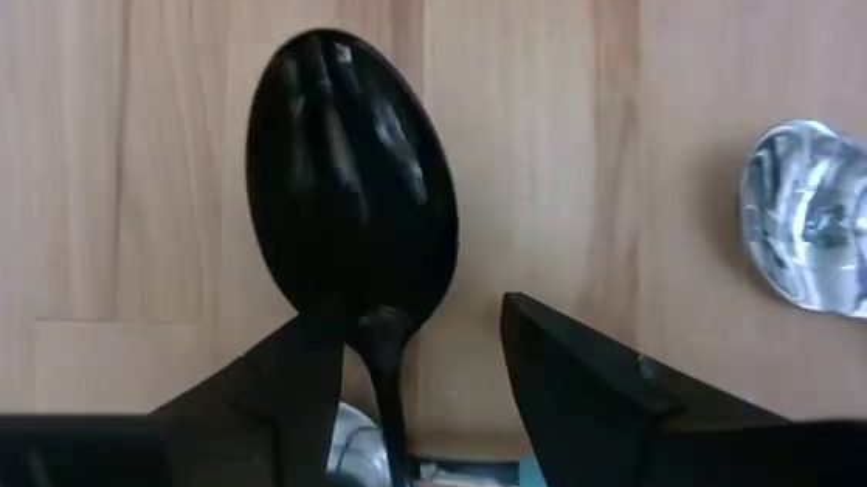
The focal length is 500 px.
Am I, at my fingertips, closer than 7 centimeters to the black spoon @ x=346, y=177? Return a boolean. True
